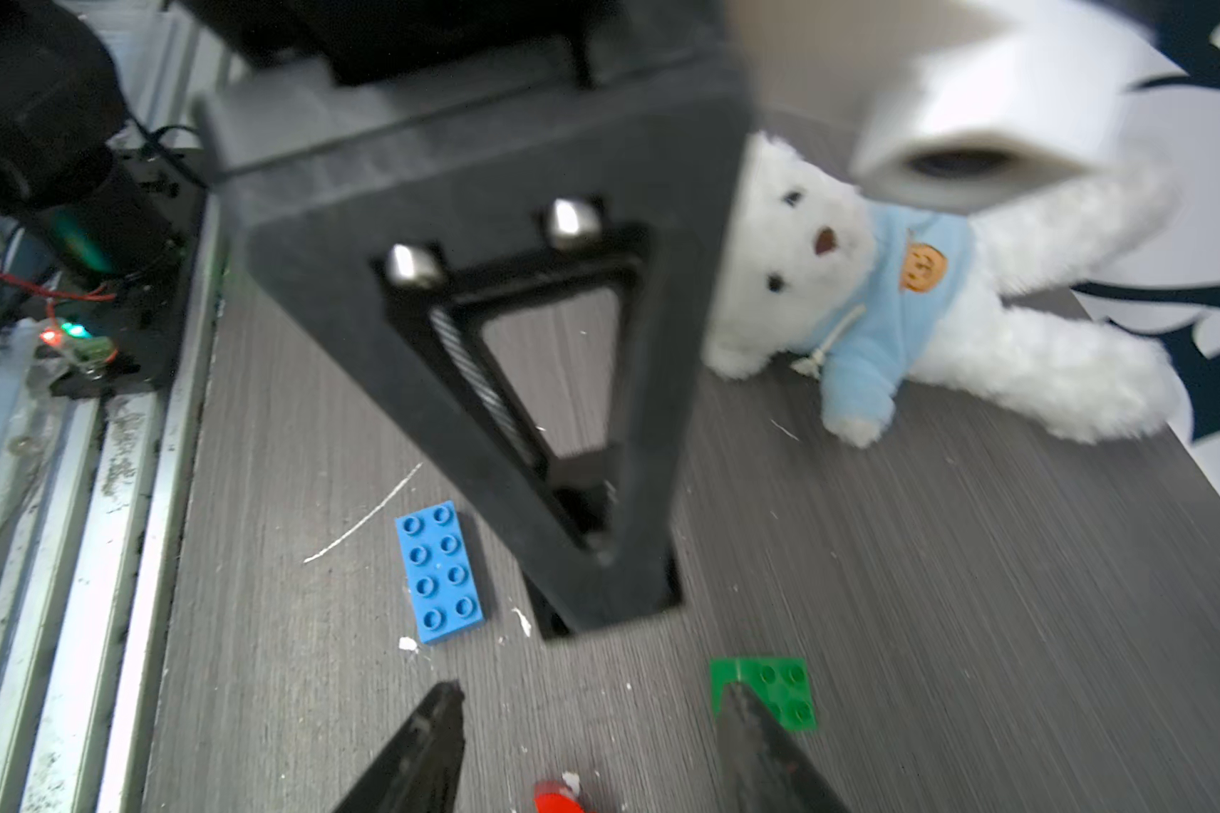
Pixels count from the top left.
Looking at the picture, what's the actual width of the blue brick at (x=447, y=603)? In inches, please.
1.3

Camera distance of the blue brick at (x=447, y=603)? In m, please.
0.250

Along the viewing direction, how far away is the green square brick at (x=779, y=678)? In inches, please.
9.8

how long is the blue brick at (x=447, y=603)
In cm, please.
6.5

